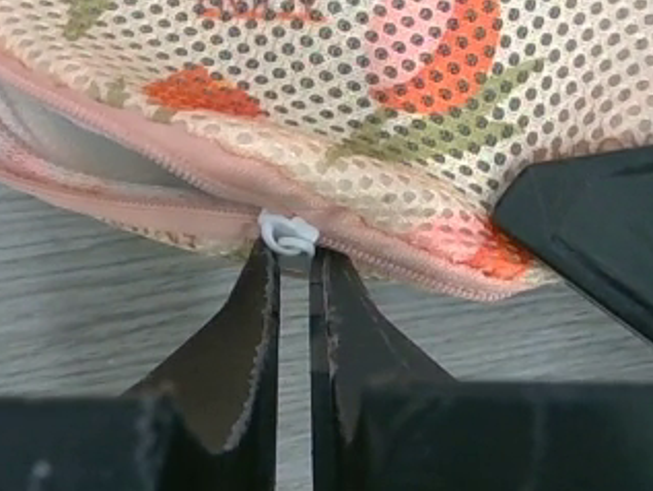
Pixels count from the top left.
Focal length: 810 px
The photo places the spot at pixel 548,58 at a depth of 13.9 centimetres.
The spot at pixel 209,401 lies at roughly 8.2 centimetres from the camera.
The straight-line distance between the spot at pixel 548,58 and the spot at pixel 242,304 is 6.9 centimetres.
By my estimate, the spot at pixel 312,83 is 13.8 centimetres from the camera.
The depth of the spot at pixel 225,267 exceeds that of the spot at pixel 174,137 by 7.7 centimetres.
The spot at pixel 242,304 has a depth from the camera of 11.7 centimetres.
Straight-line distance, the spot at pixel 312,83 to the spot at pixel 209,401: 7.1 centimetres.
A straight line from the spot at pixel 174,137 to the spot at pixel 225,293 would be 8.3 centimetres long.
